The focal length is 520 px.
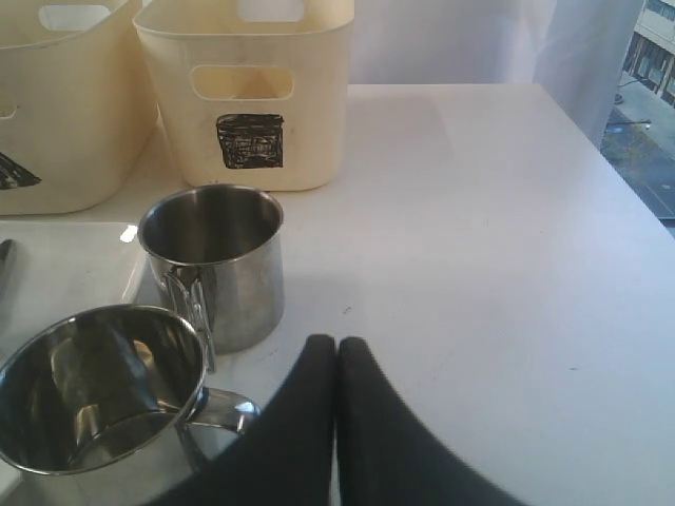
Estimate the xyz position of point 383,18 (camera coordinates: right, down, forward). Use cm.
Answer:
(6.8, -30.7, 75.1)

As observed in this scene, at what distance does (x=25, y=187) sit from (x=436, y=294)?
383mm

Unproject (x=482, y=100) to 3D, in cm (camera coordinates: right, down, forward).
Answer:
(19.8, -17.8, 70.5)

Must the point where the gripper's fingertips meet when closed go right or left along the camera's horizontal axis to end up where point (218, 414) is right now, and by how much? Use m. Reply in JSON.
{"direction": "left", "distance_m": 0.052}

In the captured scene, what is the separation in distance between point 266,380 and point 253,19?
491 mm

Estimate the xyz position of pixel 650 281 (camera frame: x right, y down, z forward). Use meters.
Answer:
(0.239, 0.038, 0.400)

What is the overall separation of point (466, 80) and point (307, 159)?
41.9 cm

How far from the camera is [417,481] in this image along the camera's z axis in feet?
0.21

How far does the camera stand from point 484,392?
0.32m

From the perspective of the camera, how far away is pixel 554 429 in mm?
298

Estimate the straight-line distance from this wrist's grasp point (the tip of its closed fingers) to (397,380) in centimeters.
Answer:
21.7

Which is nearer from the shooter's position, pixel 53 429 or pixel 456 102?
pixel 53 429

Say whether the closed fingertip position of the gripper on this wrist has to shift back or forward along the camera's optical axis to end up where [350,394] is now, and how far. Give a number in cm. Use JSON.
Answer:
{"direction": "back", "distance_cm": 2.9}

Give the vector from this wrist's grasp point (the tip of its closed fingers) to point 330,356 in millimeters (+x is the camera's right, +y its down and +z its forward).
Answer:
(-1, -6, -12)

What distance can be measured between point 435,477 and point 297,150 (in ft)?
1.44

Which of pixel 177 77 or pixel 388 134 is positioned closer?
pixel 177 77

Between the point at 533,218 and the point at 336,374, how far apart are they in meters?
0.42

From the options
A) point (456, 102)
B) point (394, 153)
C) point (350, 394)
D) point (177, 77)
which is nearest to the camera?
point (350, 394)

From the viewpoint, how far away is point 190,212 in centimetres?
37.2

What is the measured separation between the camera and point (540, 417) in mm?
305

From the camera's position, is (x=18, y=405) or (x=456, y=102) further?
(x=456, y=102)

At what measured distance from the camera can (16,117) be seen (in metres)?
0.44

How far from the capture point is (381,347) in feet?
1.16

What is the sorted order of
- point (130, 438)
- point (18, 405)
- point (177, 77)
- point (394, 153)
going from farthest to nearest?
point (394, 153) → point (177, 77) → point (130, 438) → point (18, 405)

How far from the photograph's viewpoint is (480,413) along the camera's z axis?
1.011ft

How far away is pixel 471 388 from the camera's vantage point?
1.061ft

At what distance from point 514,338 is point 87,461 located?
10.72 inches
